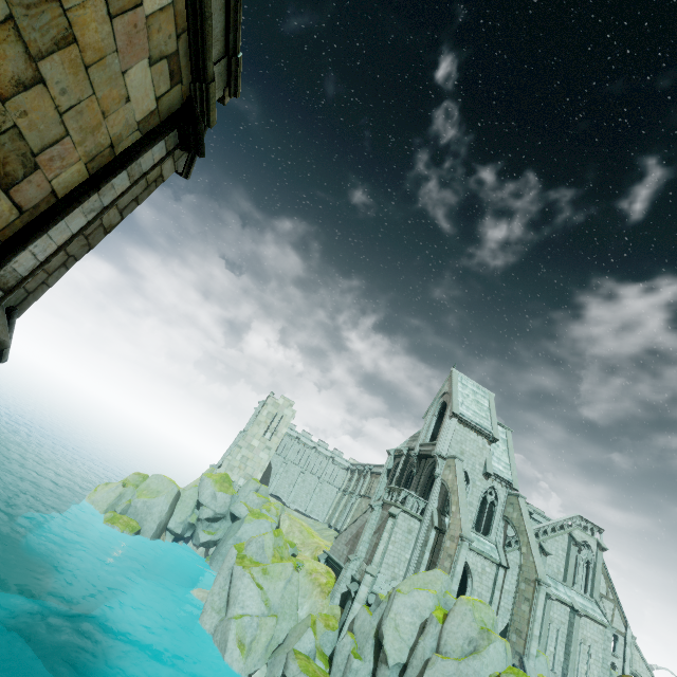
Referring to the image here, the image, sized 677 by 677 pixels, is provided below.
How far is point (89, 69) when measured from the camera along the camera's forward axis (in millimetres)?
4316

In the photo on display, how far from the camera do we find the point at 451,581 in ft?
74.2

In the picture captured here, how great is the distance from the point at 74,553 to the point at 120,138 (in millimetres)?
39463

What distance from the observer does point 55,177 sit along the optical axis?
4.74m

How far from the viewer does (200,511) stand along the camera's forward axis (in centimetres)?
4056

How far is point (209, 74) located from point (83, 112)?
260 cm

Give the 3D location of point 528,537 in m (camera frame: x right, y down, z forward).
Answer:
(15.22, 15.98, 27.12)

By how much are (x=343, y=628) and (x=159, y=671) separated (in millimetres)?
11652

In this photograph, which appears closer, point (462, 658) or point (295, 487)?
point (462, 658)

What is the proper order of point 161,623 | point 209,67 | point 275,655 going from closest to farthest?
point 209,67 → point 275,655 → point 161,623

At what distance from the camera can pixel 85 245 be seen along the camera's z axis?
19.3 ft

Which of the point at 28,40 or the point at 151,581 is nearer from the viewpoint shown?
the point at 28,40

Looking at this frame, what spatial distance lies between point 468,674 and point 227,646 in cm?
1516

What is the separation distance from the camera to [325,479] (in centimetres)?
6169

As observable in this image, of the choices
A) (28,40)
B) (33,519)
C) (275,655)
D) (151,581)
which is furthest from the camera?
(33,519)

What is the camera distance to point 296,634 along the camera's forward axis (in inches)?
899

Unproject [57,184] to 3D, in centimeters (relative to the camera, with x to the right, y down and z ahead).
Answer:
(-401, -220, 483)

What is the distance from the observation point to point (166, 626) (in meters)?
23.9

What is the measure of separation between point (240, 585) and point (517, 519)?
22.9 m

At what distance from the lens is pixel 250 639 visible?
22562mm

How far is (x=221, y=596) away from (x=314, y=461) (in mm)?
37254

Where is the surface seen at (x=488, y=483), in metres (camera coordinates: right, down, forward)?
(13.80, 13.41, 31.20)

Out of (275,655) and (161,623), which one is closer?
(275,655)
